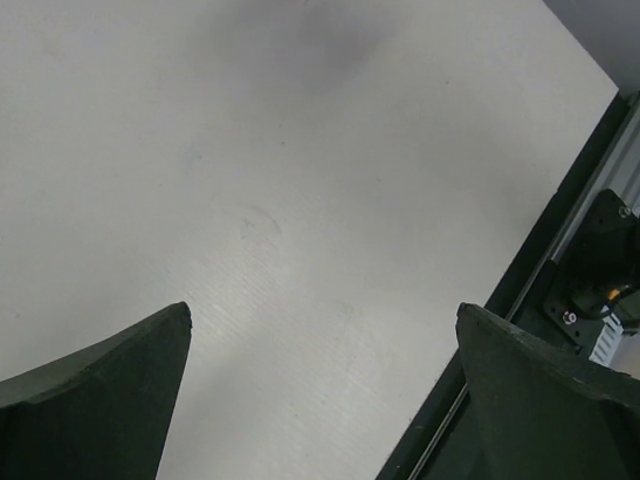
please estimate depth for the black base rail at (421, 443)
It's roughly 41.2 cm from the lens.

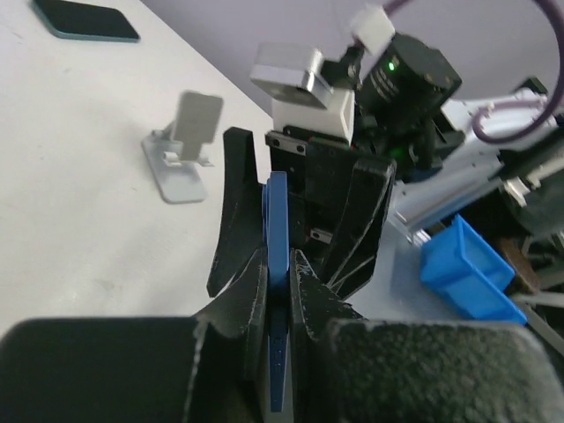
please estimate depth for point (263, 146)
It's roughly 66.1 cm from the lens.

